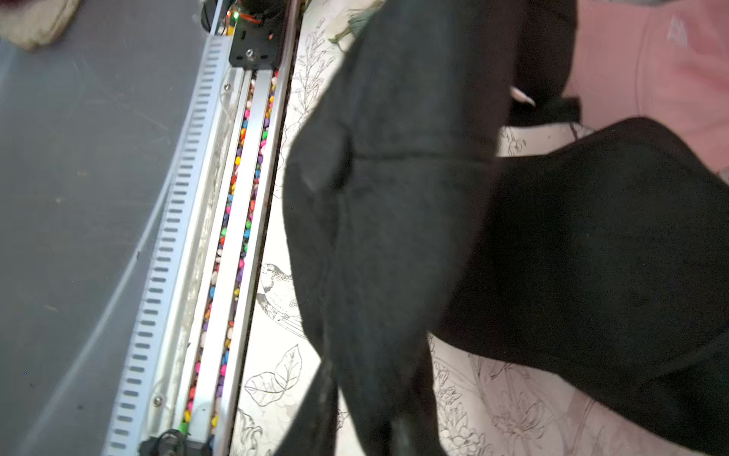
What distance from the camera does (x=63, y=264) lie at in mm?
315

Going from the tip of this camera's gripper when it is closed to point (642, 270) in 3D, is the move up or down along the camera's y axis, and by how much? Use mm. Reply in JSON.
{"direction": "up", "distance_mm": 25}

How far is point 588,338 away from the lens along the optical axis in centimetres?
16.9

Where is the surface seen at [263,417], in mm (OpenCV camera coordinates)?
(-94, 179, 255)

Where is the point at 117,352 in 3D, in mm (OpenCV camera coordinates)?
(-266, 133, 283)

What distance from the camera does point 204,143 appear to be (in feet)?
1.088

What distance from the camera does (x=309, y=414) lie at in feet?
0.218

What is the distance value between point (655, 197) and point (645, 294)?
5.5 cm

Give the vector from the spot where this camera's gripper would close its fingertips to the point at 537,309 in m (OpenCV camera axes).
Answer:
(0.140, 0.012, 0.105)

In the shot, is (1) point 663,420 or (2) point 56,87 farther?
(2) point 56,87

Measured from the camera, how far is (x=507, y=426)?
0.228 m

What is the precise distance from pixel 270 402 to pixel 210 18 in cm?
48.4

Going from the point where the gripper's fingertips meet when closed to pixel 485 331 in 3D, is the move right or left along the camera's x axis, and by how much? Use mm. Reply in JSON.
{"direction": "right", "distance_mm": 119}

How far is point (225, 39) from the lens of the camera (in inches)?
14.43

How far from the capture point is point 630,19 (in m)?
0.252

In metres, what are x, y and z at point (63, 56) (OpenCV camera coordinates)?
(-0.458, -0.242, 0.398)

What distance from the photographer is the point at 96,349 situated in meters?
0.286

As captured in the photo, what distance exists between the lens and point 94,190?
1.099 ft

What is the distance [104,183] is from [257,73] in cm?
24.2

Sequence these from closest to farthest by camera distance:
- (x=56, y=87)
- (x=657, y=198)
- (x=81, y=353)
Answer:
(x=657, y=198) → (x=81, y=353) → (x=56, y=87)

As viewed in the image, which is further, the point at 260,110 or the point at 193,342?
the point at 260,110

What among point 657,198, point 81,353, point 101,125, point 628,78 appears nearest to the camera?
point 657,198

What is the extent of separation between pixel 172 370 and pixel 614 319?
384mm

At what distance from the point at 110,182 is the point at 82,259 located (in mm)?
94

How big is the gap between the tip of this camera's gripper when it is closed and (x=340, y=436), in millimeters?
201

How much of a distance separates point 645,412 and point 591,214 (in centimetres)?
12.1

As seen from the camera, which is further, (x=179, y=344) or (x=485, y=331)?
(x=179, y=344)
